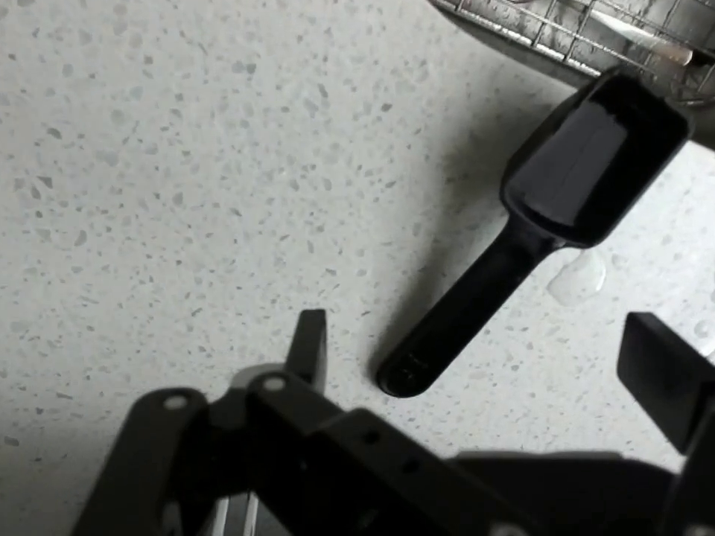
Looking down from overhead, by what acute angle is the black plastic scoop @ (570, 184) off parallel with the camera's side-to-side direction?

Approx. 53 degrees.

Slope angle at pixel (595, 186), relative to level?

Approx. 4 degrees.

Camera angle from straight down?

Approx. 26 degrees.

